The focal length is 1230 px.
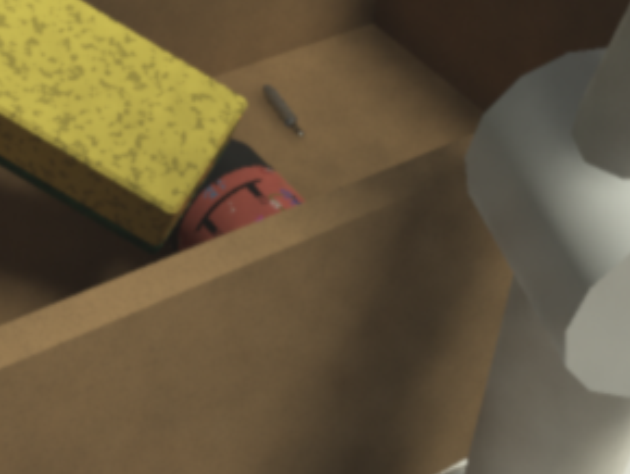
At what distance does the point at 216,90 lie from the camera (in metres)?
0.530

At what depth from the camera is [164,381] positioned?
359 millimetres

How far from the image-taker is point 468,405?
19.17 inches

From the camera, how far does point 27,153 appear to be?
0.498 meters

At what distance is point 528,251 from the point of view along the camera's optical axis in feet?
1.055

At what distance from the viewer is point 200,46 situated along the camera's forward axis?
685mm

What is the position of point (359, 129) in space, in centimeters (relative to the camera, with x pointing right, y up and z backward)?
(2.4, 5.9, -67.7)

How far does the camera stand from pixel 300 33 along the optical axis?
72.6cm

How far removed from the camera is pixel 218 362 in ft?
1.211

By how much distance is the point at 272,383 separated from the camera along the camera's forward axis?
39.4 centimetres
